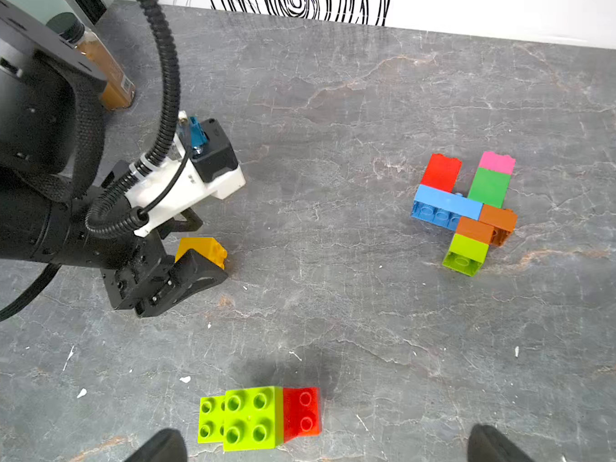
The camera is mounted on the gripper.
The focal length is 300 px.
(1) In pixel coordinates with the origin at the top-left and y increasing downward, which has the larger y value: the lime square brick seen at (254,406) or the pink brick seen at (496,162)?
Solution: The lime square brick.
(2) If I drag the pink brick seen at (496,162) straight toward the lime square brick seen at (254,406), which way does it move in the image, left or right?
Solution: Left.
